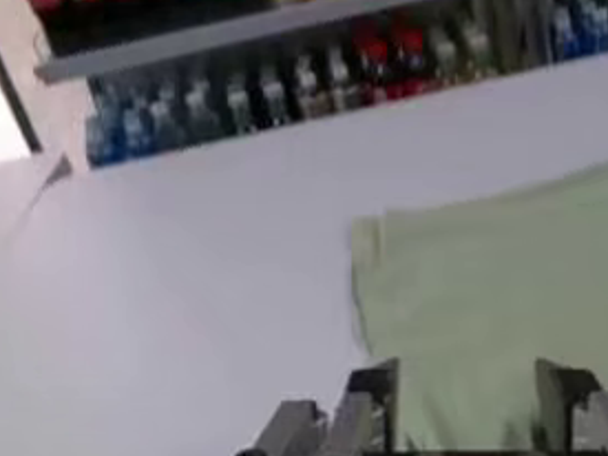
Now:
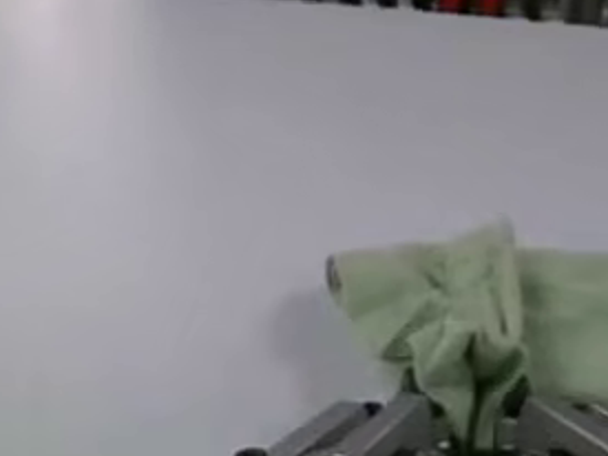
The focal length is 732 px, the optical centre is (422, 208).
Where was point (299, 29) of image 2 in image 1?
[276, 173]
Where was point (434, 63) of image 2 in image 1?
[399, 173]
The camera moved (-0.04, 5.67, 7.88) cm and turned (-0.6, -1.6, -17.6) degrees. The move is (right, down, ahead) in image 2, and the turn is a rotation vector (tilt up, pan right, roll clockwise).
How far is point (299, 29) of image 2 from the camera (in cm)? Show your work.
Match in image 1: (276, 173)
Lens distortion: small
With the camera's turn undone = (276, 173) rotated by (0.6, 1.6, 17.6) degrees = (315, 126)
Shift in y = 126 − 29 = 97 px
Pixels from centre = 126 − 208 = -82 px
Depth = (focal length × move down − pixels from centre × move ahead) ÷ shift = (732 × 5.67 − (-82) × 7.88) ÷ 97 = (4150.44 − (-646.16)) ÷ 97 = 4796.6 ÷ 97 = 49.4 cm
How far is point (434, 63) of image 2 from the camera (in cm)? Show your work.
Match in image 1: (399, 173)
Lens distortion: small
With the camera's turn undone = (399, 173) rotated by (0.6, 1.6, 17.6) degrees = (432, 163)
Shift in y = 163 − 63 = 100 px
Pixels from centre = 163 − 208 = -45 px
Depth = (focal length × move down − pixels from centre × move ahead) ÷ shift = (732 × 5.67 − (-45) × 7.88) ÷ 100 = (4150.44 − (-354.6)) ÷ 100 = 4505.04 ÷ 100 = 45.1 cm
